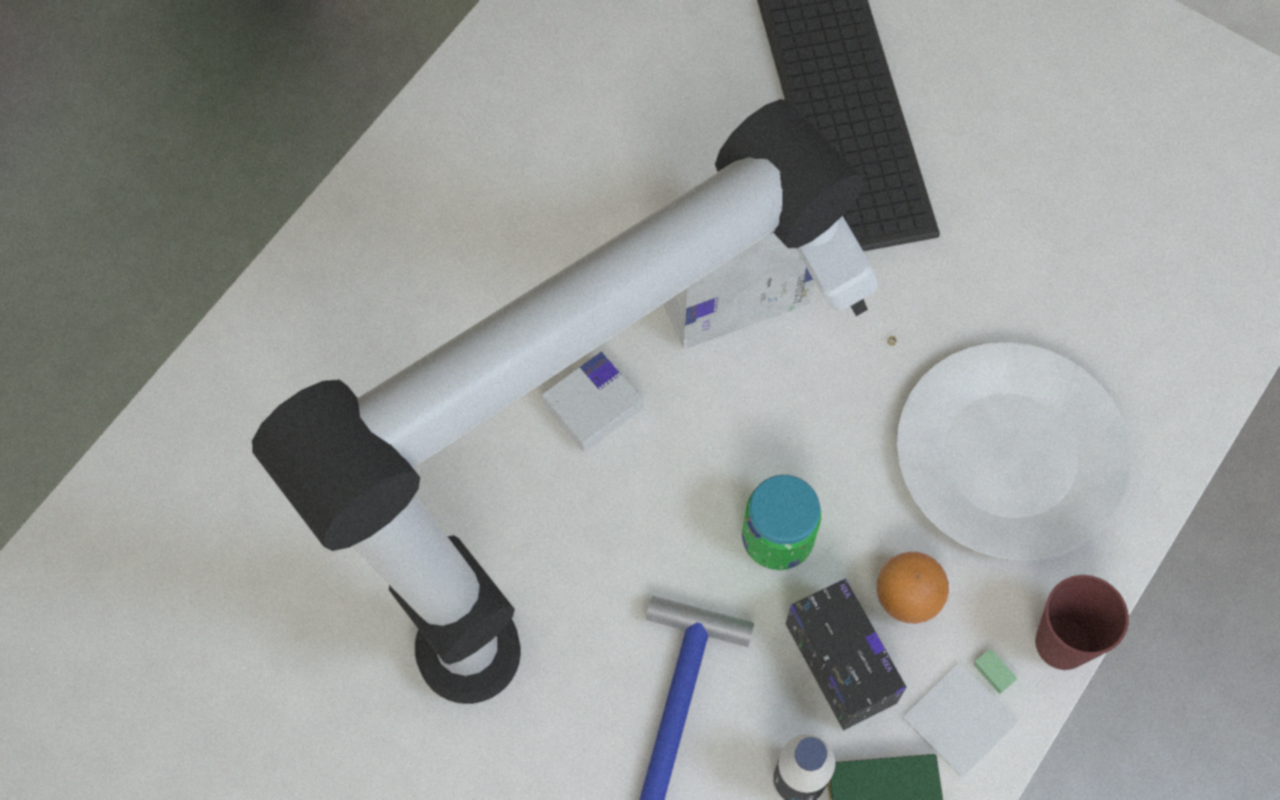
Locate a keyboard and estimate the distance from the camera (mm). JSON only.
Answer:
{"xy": [853, 111], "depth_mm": 2085}

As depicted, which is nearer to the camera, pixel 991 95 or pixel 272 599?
pixel 272 599

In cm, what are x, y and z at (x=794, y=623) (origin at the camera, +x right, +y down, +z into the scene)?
(15.8, 22.8, 181.6)

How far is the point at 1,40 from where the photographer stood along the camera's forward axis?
9.864ft

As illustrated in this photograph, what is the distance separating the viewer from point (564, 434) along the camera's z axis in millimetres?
1943

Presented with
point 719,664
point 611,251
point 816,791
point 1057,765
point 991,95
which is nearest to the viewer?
point 611,251

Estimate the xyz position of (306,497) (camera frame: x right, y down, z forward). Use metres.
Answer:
(-0.228, 0.067, 1.213)

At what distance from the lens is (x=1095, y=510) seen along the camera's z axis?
1.895 metres

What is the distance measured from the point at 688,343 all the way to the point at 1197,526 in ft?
3.571

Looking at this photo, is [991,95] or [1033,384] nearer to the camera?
[1033,384]

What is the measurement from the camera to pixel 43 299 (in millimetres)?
2818

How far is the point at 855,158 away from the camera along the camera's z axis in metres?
2.060

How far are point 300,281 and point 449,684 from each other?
20.13 inches

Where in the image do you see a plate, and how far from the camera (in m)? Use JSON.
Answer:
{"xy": [1014, 451], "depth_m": 1.933}

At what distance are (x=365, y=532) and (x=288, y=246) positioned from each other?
2.774 feet

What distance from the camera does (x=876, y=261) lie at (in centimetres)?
202.7

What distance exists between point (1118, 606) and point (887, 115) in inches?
25.62

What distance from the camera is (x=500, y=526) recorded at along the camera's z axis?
190.2 cm

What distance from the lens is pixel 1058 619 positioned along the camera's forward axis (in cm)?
186.0
